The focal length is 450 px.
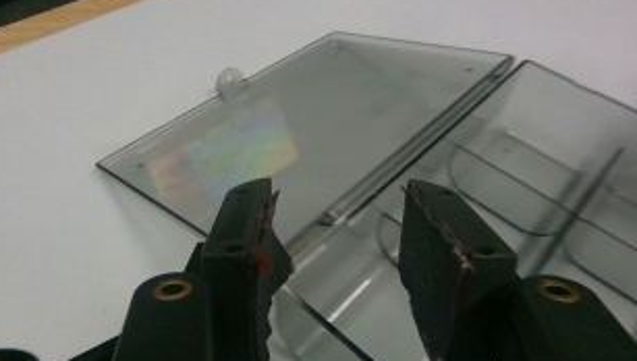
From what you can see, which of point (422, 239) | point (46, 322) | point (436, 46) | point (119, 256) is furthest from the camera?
point (436, 46)

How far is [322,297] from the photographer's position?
0.18 metres

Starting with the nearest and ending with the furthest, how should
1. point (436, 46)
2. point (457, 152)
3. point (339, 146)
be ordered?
point (457, 152) → point (339, 146) → point (436, 46)

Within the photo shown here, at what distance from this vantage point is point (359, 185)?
0.555 ft

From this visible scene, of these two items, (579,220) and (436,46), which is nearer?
(579,220)

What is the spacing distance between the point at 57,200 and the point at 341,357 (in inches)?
6.12

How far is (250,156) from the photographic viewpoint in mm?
236

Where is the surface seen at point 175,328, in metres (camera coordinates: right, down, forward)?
(-0.020, 0.021, 0.062)

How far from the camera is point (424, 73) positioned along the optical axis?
303 millimetres

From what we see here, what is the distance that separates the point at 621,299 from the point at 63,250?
242mm

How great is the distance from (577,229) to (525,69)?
88mm

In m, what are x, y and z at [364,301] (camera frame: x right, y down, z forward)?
(0.019, 0.050, 0.185)

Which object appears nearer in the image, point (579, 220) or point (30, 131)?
point (579, 220)

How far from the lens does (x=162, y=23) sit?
316 mm

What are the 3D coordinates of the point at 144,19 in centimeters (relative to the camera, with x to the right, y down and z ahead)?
(-12.4, -11.4, 31.8)

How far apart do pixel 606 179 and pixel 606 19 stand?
0.684 feet

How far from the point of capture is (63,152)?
0.23 meters

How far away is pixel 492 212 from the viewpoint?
0.22 m

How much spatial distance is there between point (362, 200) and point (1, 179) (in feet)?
0.58

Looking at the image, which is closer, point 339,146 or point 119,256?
point 119,256

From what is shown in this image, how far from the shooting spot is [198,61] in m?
0.29

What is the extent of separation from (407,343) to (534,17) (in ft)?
1.01

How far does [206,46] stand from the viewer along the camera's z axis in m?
0.30
